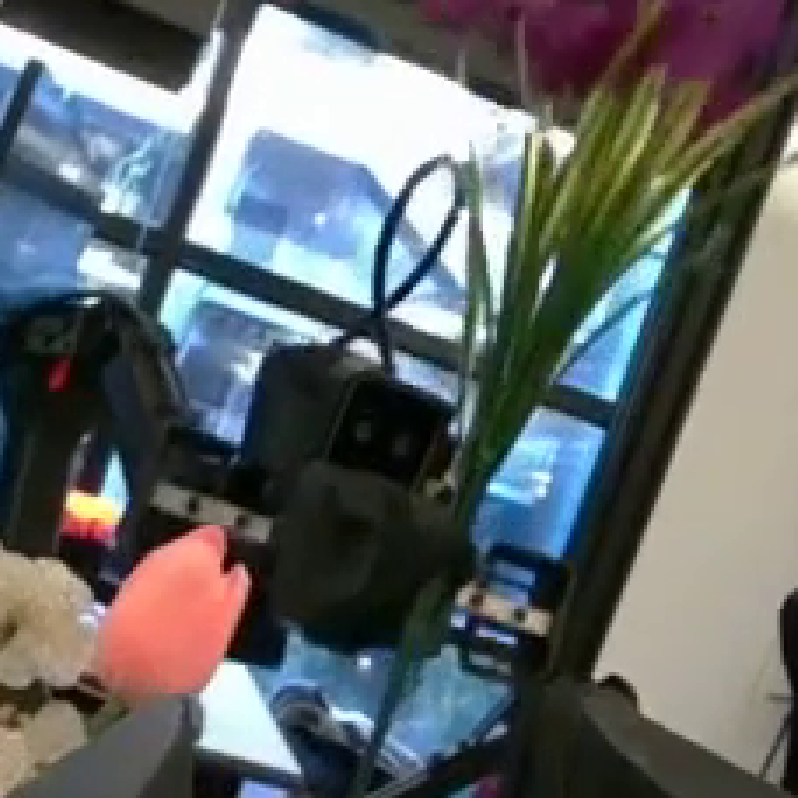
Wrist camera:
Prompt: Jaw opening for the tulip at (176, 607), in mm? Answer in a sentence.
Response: It measures about 32 mm.

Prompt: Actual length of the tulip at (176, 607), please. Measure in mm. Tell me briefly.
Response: 50 mm, roughly.

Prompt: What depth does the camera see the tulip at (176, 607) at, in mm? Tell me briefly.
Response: Depth: 290 mm.

